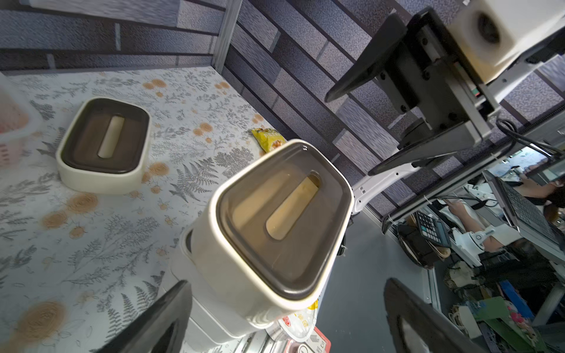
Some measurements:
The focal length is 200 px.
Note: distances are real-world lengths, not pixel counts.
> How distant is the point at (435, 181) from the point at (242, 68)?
About 90 centimeters, straight-line.
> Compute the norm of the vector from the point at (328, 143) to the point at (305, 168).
Roughly 63 centimeters in a straight line.
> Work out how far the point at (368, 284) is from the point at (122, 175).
They're about 68 centimeters apart.
